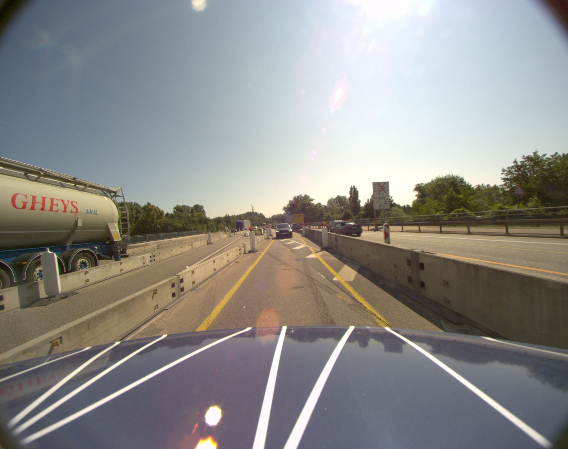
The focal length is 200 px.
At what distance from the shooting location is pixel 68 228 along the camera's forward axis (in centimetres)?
688

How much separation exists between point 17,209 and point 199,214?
76.0 m

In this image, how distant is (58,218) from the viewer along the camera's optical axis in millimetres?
6476

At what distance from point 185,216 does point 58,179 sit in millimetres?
72881

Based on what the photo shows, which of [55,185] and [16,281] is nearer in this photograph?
[16,281]

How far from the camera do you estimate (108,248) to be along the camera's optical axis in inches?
360

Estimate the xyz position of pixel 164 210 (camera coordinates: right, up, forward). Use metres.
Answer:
(-38.63, 5.29, 63.81)

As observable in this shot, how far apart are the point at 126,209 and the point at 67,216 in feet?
10.9

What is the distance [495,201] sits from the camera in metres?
20.6

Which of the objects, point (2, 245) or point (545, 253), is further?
point (545, 253)

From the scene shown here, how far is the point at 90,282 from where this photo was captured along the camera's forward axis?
6326 mm

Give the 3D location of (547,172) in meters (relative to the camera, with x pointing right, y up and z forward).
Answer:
(21.54, 4.48, 16.41)

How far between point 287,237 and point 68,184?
62.4 ft

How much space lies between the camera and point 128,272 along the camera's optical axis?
8058 mm

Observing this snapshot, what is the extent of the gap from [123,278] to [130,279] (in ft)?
2.16

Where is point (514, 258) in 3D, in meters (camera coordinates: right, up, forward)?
(7.72, -1.07, 6.72)

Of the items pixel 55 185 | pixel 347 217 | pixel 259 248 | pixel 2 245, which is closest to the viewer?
pixel 2 245

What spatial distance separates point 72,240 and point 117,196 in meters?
2.98

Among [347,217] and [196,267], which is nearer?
[196,267]

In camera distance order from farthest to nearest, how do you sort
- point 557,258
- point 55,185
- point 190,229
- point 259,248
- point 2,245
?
point 190,229, point 259,248, point 55,185, point 557,258, point 2,245

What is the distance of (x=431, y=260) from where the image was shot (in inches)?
293

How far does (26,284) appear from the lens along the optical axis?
5459 mm

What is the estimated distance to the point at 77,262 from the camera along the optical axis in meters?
7.02
